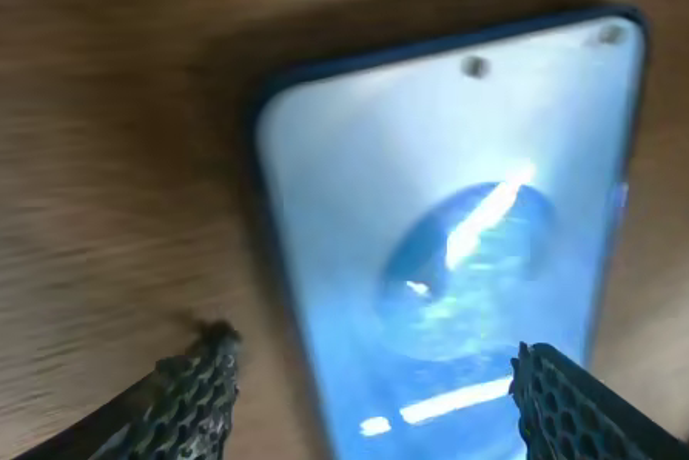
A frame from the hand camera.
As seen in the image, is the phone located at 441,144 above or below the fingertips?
above
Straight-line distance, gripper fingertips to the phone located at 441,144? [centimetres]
4 centimeters
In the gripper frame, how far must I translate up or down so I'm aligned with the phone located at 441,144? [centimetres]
4 centimeters up
